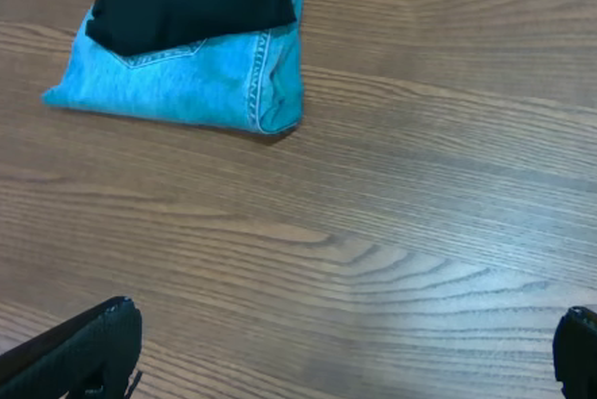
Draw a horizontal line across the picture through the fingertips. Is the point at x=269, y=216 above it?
Yes
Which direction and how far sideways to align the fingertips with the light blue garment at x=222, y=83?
Left 11.9 centimeters
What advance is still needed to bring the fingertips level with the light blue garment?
Roughly 32.4 centimeters
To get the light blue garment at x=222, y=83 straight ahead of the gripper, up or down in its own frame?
Down
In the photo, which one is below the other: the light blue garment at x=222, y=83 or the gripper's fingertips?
The gripper's fingertips
